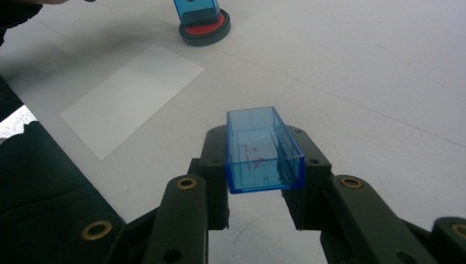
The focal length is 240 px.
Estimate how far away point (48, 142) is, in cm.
26.3
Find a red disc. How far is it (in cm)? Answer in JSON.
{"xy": [196, 30], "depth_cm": 30.3}
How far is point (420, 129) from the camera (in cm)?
18.9
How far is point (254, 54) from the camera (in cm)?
27.7
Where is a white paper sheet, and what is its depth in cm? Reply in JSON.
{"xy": [109, 113], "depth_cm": 26.6}
